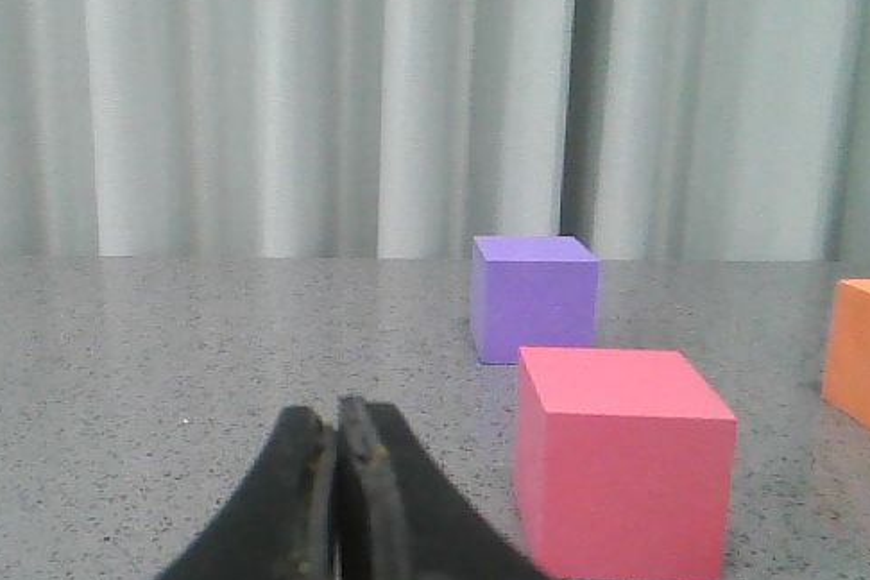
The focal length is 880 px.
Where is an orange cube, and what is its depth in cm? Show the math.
Position in the image: (863, 382)
Edge pixels: (864, 280), (864, 423)
Apparent size = 423 − 280 = 143 px
Actual size ≈ 6.7 cm
Distance from the camera = focal length × actual size ÷ apparent size = 880 × 6.7 ÷ 143 = 41.2 cm
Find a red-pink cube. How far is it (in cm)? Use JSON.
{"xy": [625, 435], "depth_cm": 28.1}
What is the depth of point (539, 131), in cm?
70.4
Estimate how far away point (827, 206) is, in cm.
72.6
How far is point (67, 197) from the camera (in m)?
0.753
